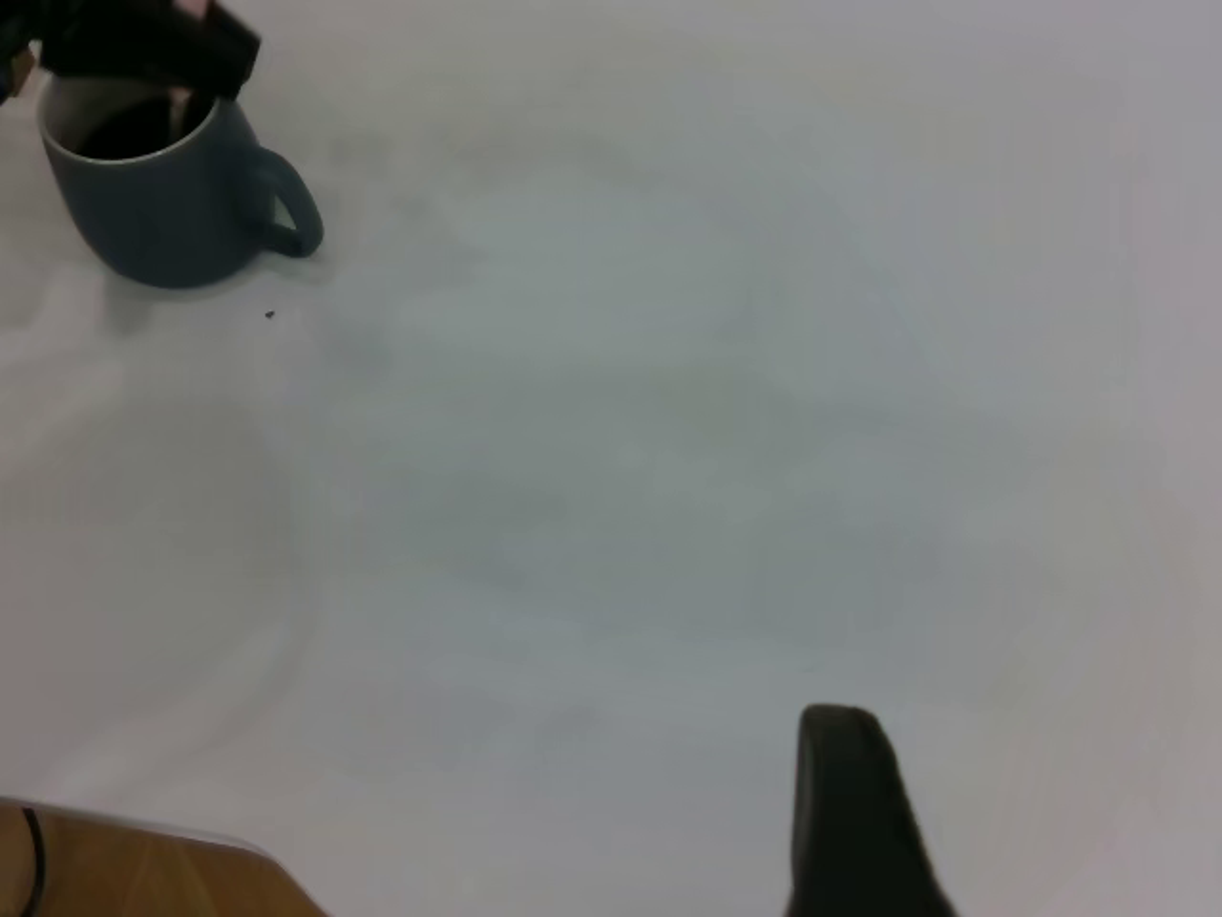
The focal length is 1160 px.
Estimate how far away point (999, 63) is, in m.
0.685
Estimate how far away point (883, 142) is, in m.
0.651
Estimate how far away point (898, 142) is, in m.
0.652
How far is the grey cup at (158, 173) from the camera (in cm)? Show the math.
Physical size ≈ 9.3 cm
Opposite edges: (65, 200), (258, 146)
Apparent size = √((258 - 65)² + (200 - 146)²) = 200 px
Depth = focal length · physical size / apparent size = 1160 · 9.3 / 200 = 53.9 cm
